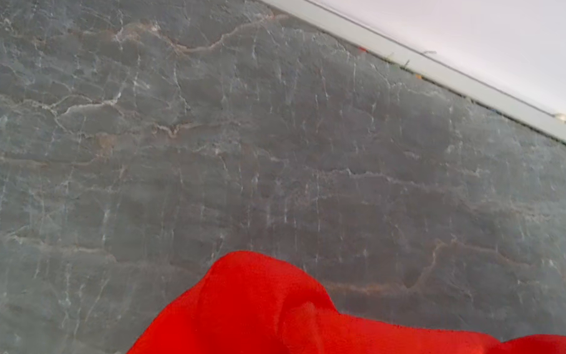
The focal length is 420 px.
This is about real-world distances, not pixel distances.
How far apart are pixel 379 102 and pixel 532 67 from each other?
153 millimetres

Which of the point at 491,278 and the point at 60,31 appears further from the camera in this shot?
the point at 491,278

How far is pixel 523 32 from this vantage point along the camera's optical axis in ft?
1.120

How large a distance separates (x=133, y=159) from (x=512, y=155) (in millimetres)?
328

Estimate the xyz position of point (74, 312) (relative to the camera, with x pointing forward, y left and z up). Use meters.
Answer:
(0.283, 0.131, -0.079)

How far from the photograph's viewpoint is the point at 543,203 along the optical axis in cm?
37.7

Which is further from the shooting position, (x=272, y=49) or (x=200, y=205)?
(x=272, y=49)

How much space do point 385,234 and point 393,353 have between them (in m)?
0.258

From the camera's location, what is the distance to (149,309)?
0.292 meters

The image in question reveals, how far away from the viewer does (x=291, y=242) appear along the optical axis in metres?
0.321

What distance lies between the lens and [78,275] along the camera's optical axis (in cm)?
28.8

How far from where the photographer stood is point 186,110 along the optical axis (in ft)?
1.067

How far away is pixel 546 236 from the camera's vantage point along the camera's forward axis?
370 mm

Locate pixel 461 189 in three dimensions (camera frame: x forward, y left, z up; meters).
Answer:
(0.362, -0.157, -0.009)

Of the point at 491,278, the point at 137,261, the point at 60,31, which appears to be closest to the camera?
the point at 137,261

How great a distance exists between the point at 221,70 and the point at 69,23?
0.380 ft

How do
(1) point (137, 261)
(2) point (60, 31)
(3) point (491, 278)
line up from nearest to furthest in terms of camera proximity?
(1) point (137, 261) → (2) point (60, 31) → (3) point (491, 278)

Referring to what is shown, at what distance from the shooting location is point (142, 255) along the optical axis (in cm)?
29.8

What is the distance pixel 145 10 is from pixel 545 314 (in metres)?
0.406

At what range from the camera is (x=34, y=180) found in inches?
11.56

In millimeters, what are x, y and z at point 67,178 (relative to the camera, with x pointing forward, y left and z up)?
(298, 146, 0)

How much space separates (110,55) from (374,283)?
25.8cm
